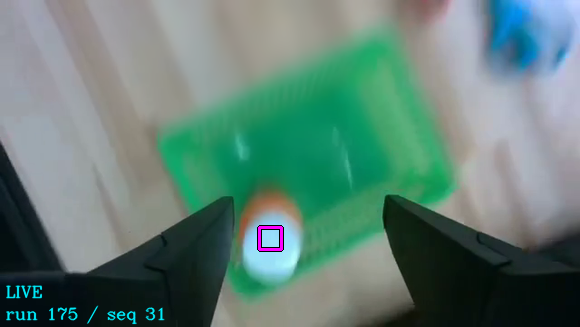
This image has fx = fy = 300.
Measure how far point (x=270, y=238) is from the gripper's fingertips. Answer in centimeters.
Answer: Around 3.8 centimeters
